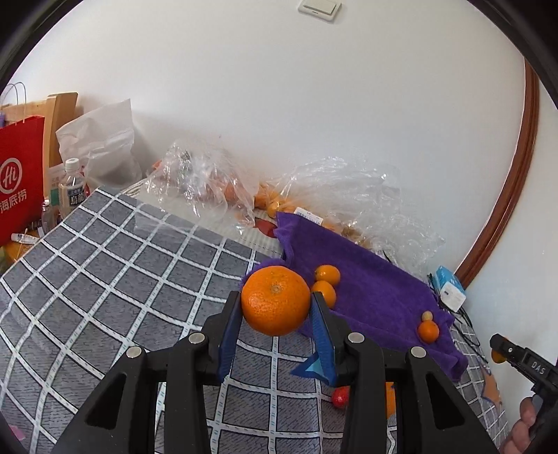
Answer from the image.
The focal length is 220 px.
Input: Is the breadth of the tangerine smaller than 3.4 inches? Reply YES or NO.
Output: YES
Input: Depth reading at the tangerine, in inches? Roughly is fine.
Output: 4
